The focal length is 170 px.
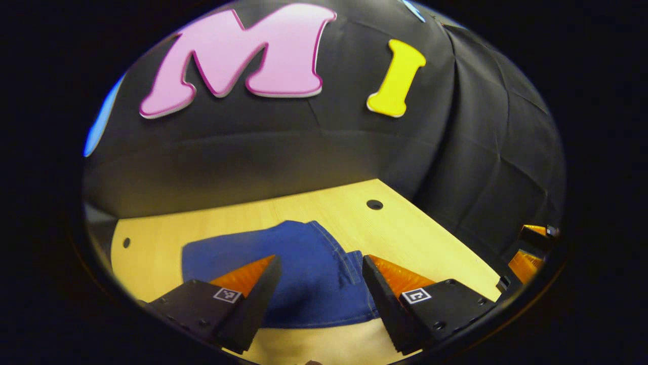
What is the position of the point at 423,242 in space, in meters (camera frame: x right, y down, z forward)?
(0.269, 0.178, 0.375)

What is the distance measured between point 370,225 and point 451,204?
0.487 meters

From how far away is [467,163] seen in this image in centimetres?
50.8

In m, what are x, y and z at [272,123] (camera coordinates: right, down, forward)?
(-0.112, -0.141, 0.296)

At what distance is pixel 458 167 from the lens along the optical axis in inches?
21.34

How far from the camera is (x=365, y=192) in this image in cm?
55.4

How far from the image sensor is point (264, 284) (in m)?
0.090

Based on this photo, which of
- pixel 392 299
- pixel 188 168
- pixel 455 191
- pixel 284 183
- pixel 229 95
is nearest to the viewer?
pixel 392 299

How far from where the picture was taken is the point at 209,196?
36.0cm

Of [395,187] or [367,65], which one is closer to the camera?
[367,65]

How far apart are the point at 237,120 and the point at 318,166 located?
10.13 inches

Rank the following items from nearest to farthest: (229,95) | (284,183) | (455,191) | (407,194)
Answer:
(229,95)
(284,183)
(455,191)
(407,194)

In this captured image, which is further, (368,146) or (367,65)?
(368,146)

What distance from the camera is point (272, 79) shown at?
8.77 inches

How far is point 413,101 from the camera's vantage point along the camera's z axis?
0.407m

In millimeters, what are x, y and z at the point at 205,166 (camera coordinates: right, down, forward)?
(-271, -49, 289)

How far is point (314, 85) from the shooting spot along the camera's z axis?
0.879 feet

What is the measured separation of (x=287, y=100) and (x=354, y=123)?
0.184m

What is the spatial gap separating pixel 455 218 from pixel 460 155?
0.327 meters

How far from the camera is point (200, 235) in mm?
321

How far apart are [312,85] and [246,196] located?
0.364m

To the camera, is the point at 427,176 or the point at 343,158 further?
the point at 427,176

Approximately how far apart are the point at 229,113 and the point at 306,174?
274mm
